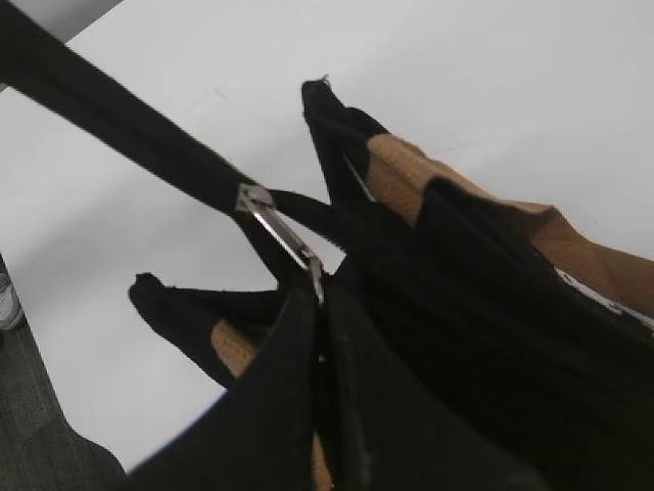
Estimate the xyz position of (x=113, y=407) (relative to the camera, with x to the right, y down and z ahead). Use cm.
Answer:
(-15.8, 13.3, 37.1)

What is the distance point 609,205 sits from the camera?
1.046 feet

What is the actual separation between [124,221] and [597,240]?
1.211 feet

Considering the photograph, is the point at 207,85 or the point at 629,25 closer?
the point at 629,25

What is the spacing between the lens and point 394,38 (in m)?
0.43

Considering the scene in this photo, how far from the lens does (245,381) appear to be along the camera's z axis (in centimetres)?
8.0

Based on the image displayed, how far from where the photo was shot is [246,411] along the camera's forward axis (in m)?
0.07

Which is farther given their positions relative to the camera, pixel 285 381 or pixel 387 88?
pixel 387 88

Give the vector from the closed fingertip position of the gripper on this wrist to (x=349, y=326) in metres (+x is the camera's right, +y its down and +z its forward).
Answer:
(0.005, -0.006, -0.023)

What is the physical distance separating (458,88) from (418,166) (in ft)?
0.77

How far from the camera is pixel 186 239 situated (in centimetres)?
41.3

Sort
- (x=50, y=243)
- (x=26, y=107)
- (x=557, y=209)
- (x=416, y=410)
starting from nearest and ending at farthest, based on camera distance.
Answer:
(x=416, y=410)
(x=557, y=209)
(x=50, y=243)
(x=26, y=107)

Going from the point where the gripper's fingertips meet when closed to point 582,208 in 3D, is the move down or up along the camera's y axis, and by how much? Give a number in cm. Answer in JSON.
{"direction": "up", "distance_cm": 3.7}

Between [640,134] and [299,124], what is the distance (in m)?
0.25

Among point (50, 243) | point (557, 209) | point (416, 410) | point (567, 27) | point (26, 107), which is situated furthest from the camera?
point (26, 107)

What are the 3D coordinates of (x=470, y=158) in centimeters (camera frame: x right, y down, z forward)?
(10.2, -5.0, 36.2)

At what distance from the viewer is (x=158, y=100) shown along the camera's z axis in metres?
0.49

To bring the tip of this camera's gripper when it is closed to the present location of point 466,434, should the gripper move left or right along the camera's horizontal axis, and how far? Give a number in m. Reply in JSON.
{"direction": "right", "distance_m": 0.019}

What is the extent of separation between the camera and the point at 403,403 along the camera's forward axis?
0.242ft

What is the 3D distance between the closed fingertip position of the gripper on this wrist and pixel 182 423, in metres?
0.27

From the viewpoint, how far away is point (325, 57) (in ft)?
1.46

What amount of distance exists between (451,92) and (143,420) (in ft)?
1.09

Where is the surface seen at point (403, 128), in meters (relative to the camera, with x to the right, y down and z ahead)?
(0.057, -0.077, 0.390)

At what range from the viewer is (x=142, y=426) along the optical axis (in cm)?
35.8

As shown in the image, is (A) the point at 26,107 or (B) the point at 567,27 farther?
(A) the point at 26,107

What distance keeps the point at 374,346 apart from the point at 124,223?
398 mm

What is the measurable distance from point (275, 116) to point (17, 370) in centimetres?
138.1
